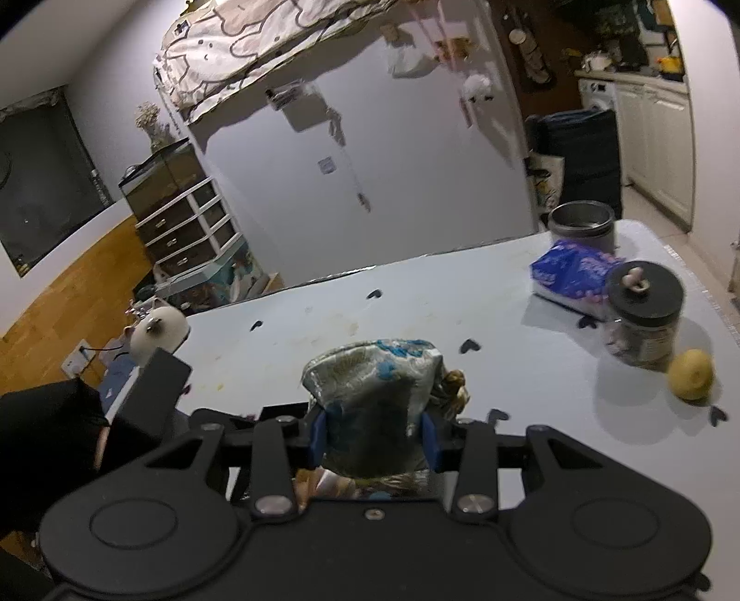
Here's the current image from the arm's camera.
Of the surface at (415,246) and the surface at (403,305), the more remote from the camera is the surface at (415,246).
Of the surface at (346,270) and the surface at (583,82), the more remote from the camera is the surface at (583,82).
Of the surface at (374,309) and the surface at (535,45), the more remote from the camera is the surface at (535,45).
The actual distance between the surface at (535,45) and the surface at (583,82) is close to 0.54 meters.
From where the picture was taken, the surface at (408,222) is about 1.25 meters away.
